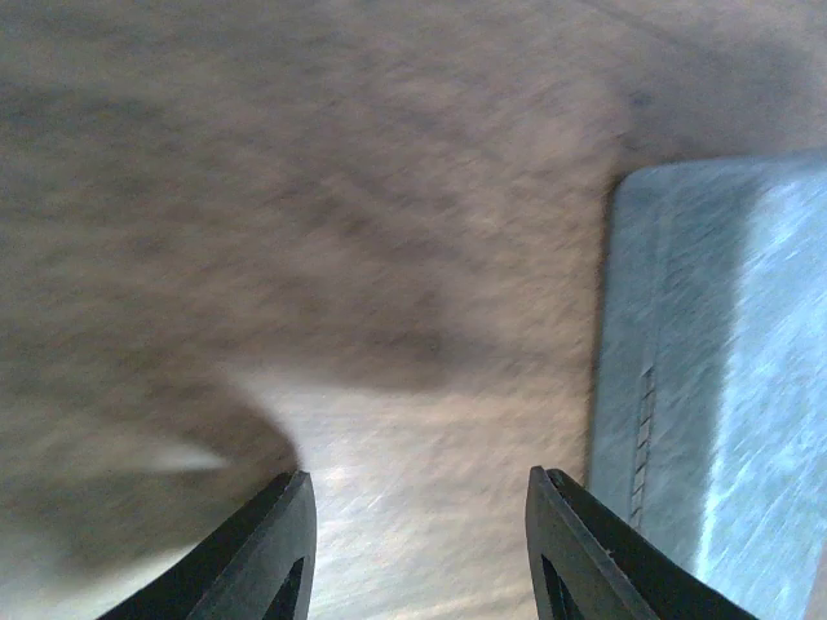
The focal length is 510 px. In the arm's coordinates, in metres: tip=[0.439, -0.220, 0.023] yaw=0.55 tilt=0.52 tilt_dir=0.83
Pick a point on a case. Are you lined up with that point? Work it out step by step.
Case: at (724, 388)
Where the gripper would land: (391, 463)
Error right in the picture ≈ 0.057 m
Error up in the picture ≈ 0.018 m
Picture right, in the arm's axes = (cos(yaw), sin(yaw)) = (cos(0.55), sin(0.55)) = (0.853, 0.523)
Picture up, in the arm's axes = (-sin(yaw), cos(yaw)) = (-0.523, 0.853)
Move = error right × picture right + error up × picture up = 0.057 × (0.853, 0.523) + 0.018 × (-0.523, 0.853) = (0.039, 0.045) m
Goal = tip + move = (0.439, -0.220) + (0.039, 0.045) = (0.478, -0.175) m
Distance to move = √(0.039² + 0.045²) = 0.060 m
Lined up (within 0.02 m)? 0.060 ≥ 0.02, so no
